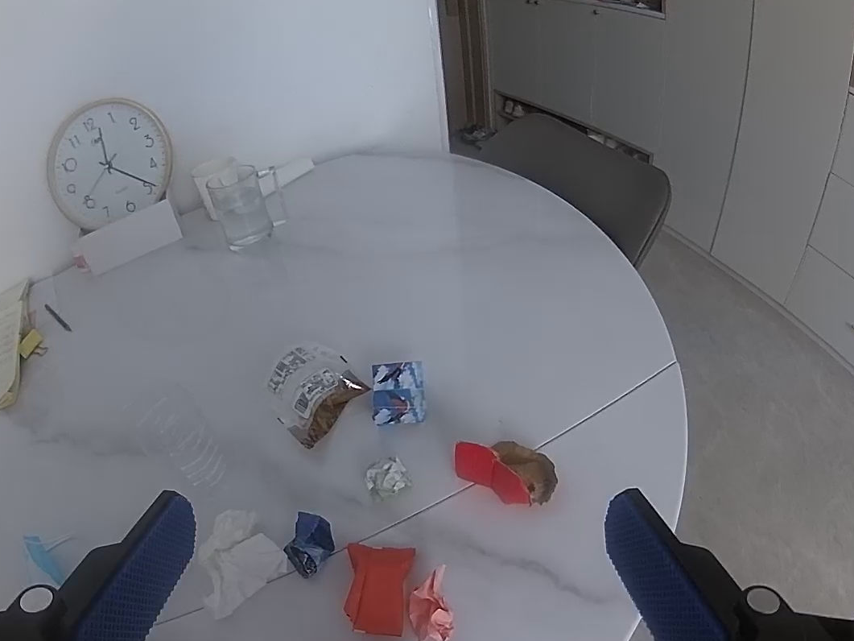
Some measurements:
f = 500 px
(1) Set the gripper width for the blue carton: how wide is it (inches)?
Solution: I'd estimate 2.0 inches.
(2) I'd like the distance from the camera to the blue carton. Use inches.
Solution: Roughly 19.0 inches from the viewpoint.
